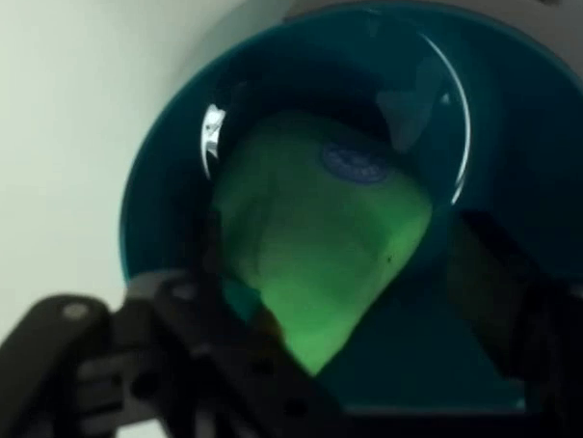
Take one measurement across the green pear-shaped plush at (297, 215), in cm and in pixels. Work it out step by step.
Actual size ≈ 5.8 cm
Edges: (228, 157), (385, 290)
Size in the image = √((385 - 228)² + (290 - 157)²) = 206 px
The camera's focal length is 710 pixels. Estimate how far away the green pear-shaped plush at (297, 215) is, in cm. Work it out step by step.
Distance = focal length × actual size / size in the image = 710 × 5.8 / 206 = 20.0 cm
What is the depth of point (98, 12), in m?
0.232
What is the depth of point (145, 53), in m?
0.236
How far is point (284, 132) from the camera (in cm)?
20.5
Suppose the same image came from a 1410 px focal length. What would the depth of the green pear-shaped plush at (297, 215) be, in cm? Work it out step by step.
Distance = focal length × actual size / size in the image = 1410 × 5.8 / 206 = 39.7 cm
